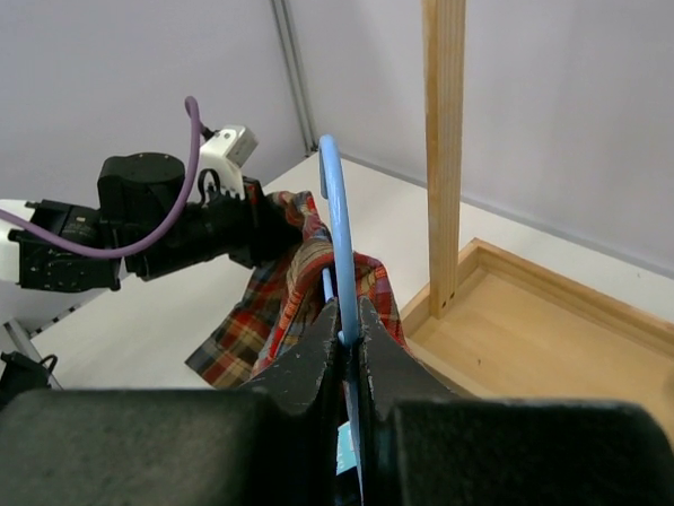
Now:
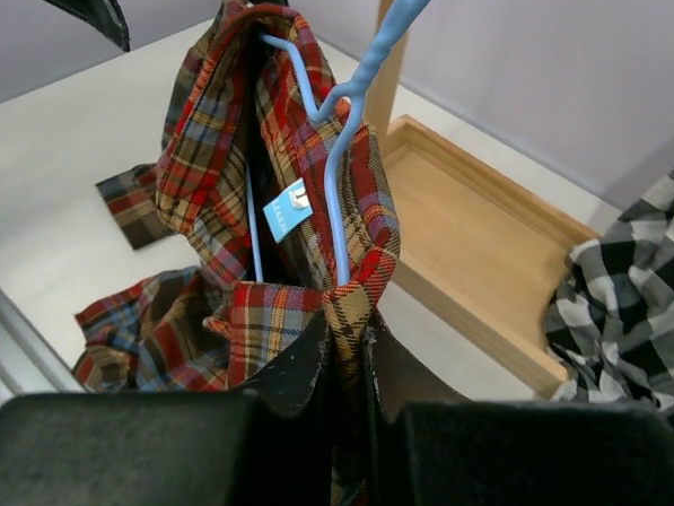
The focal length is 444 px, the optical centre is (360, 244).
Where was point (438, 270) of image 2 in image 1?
hidden
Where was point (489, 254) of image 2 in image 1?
[593, 382]
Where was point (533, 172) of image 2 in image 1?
[628, 275]
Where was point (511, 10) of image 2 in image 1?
[566, 122]
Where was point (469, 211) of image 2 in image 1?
[561, 332]
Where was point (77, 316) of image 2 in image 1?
hidden
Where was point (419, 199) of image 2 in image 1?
[503, 325]
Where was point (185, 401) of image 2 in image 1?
on the gripper
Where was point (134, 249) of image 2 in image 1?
hidden
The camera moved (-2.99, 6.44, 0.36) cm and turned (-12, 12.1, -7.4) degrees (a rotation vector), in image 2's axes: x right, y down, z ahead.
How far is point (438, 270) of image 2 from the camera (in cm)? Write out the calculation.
Match in image 1: hidden, so can't triangulate
Depth by eye ≈ 60.1 cm
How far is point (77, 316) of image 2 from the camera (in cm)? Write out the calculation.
Match in image 1: hidden, so can't triangulate
Depth by eye ≈ 49.9 cm
